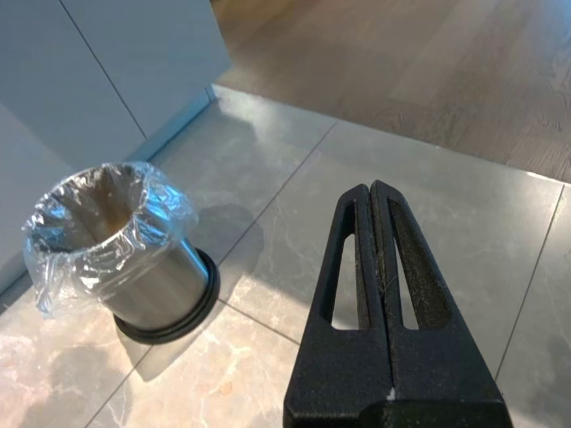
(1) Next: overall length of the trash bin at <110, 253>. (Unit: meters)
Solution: 0.344 m.
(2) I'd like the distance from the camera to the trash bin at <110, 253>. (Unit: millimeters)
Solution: 607 mm.
